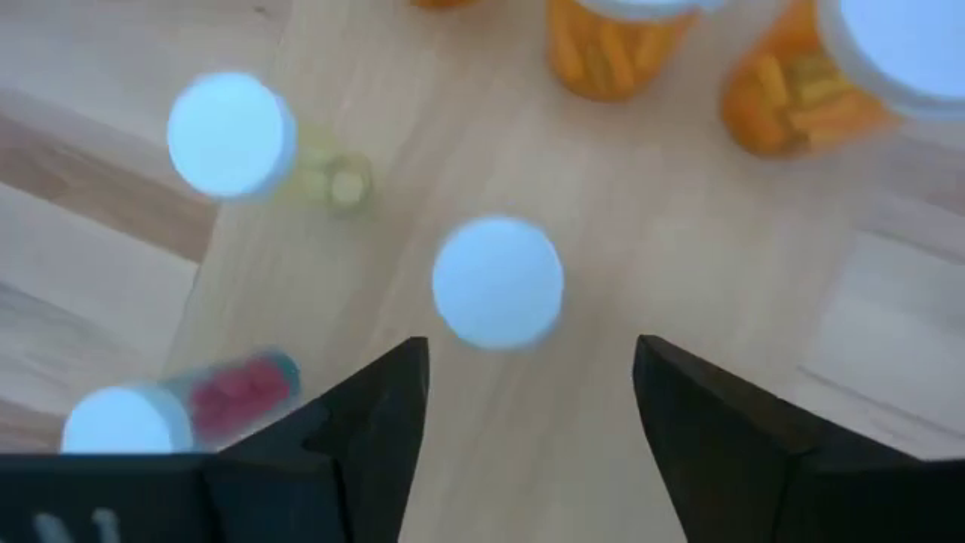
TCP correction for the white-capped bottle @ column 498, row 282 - left: 0.008 m / up: 0.020 m
